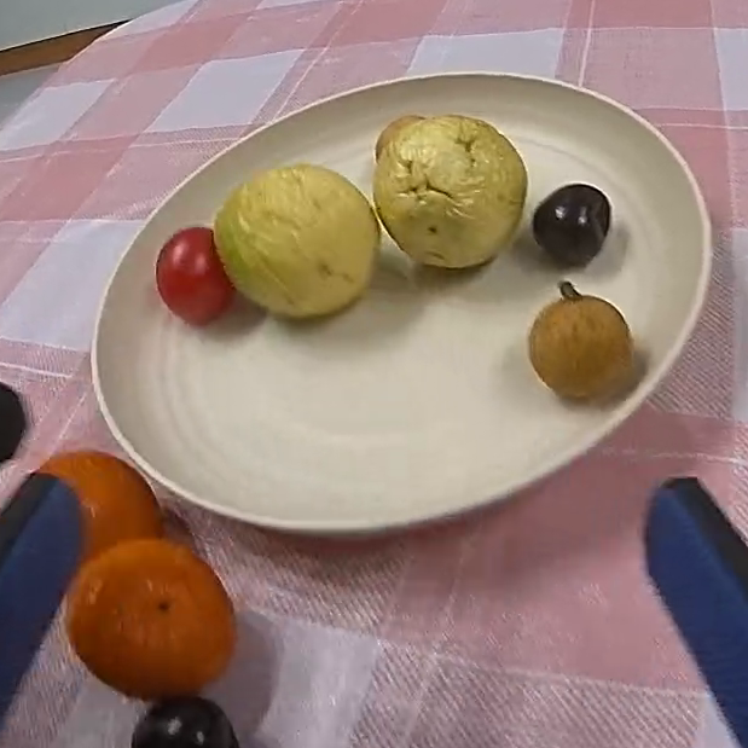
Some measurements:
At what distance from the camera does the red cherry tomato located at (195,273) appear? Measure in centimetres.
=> About 23.6 cm from the camera.
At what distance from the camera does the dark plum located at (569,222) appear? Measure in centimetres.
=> About 21.5 cm from the camera.
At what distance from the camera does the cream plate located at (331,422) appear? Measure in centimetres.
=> About 21.0 cm from the camera.
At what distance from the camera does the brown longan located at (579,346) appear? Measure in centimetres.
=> About 17.8 cm from the camera.
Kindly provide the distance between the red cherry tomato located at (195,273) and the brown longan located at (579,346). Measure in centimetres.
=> Just about 12.4 cm.
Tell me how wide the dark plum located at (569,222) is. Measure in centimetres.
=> roughly 2.7 cm
